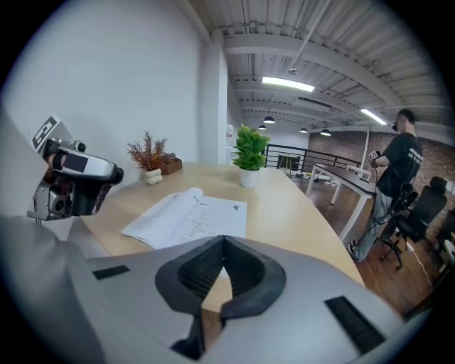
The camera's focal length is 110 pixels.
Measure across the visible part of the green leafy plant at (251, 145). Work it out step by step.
Real size ≈ 17.6 cm
Opposite edges: (246, 169), (255, 130)
Apparent size = √((255 − 246)² + (169 − 130)²) = 40 px
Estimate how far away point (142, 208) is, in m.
0.346
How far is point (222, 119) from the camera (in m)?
1.560
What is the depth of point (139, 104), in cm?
50.5
